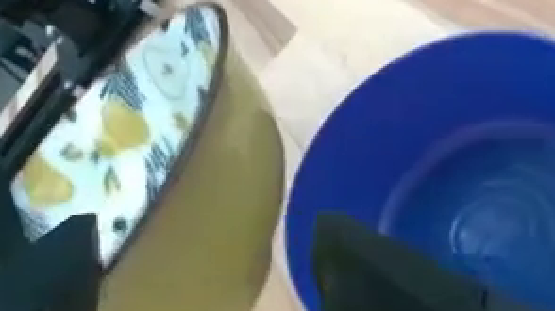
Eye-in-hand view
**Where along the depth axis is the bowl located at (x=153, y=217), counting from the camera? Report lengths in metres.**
The bowl located at (x=153, y=217) sits about 0.139 meters away.

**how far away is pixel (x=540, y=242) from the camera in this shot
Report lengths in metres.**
About 0.238 meters.

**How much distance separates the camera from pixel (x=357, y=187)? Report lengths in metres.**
The camera is 0.276 meters from pixel (x=357, y=187).

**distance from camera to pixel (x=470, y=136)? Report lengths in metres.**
0.270 meters.

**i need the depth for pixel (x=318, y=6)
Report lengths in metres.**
The depth is 0.391 meters.

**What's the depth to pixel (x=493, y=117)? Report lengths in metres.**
I'd estimate 0.261 meters.

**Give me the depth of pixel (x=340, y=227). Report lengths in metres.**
0.103 meters from the camera.

